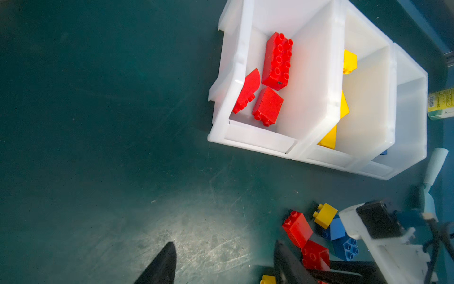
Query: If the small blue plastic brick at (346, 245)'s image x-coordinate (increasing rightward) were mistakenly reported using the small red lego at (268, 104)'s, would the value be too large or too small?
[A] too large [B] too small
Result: B
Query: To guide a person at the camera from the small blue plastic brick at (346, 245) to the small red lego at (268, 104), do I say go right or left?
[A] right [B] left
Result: B
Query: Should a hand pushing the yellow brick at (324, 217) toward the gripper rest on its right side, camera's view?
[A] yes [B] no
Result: A
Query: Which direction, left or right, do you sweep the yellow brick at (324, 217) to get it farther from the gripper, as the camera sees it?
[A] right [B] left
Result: A
